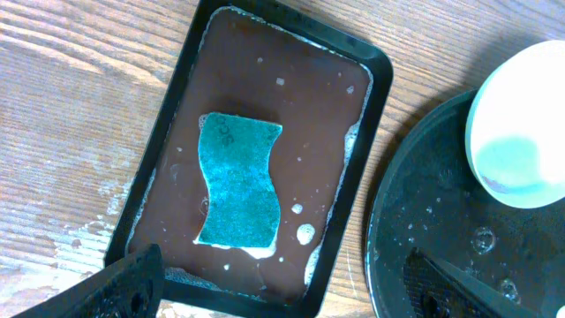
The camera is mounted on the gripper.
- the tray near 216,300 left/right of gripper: left
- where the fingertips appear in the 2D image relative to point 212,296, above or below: above
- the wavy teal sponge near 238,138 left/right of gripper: left
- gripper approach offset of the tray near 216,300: 0.11 m
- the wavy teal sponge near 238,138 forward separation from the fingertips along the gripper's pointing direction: 0.16 m
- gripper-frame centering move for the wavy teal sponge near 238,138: left by 0.04 m, down by 0.02 m
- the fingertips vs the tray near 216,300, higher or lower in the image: higher
